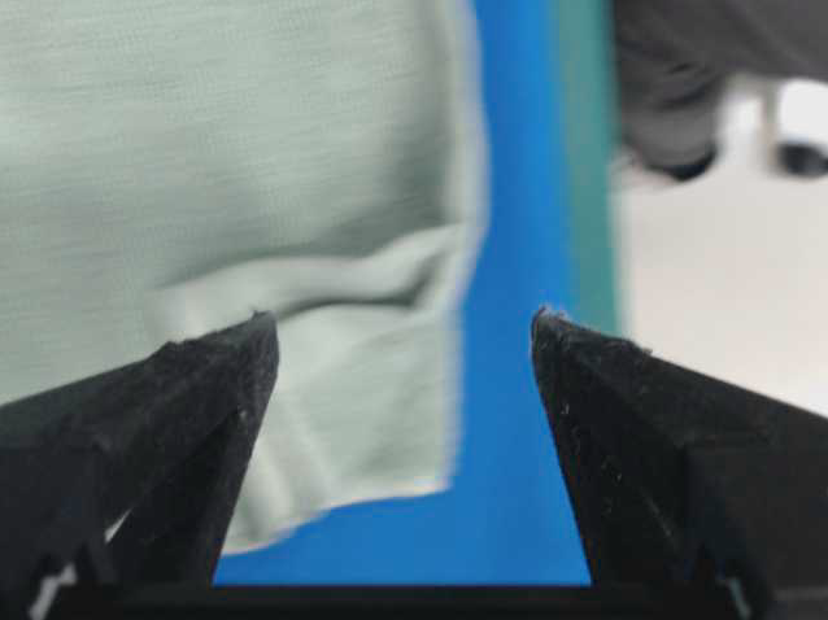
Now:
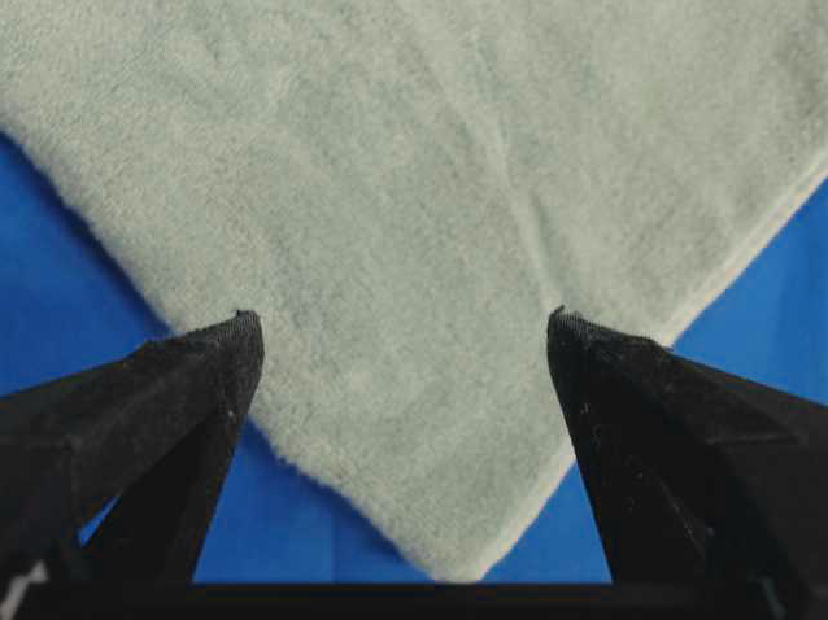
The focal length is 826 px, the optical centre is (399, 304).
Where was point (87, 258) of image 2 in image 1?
out of view
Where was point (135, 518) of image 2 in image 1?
on the gripper
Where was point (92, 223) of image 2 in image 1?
out of view
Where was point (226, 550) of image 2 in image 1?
out of view
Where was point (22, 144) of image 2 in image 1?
out of view
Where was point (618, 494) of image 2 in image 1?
on the gripper
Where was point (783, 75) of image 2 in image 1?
out of view
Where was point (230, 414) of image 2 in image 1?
on the gripper
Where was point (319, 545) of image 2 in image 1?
out of view
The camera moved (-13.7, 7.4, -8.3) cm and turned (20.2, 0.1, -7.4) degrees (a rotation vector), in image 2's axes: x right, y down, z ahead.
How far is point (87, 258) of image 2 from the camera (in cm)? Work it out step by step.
Match in image 1: out of view, so can't triangulate
Estimated depth ≈ 25.7 cm
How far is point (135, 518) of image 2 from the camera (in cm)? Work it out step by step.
Match in image 1: it moves with the camera, so can't triangulate
Estimated depth ≈ 13.0 cm
